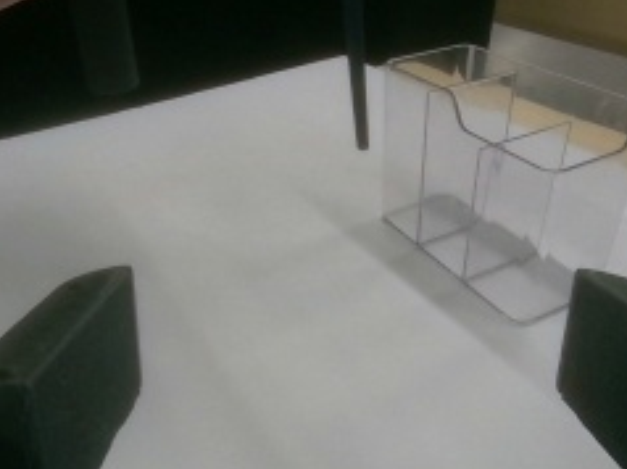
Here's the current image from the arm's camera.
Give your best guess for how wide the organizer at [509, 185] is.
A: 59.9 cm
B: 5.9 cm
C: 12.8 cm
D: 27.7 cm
C: 12.8 cm
